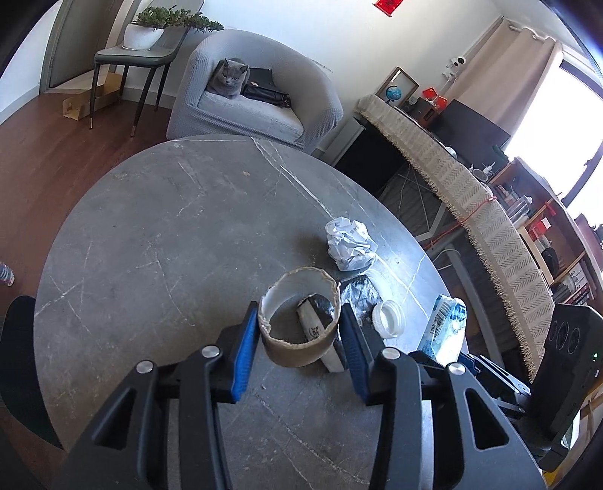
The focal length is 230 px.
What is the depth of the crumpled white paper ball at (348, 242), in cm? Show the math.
Actual size ~ 5.5 cm
Opposite edges: (334, 218), (365, 269)
Size in pixels = sqrt((365 - 334)**2 + (269 - 218)**2) = 60 px
Distance from the camera = focal length * actual size / size in pixels = 230 * 5.5 / 60 = 21.1 cm
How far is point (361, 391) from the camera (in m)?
0.068
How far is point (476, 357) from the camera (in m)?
0.144
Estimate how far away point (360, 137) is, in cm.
133.9
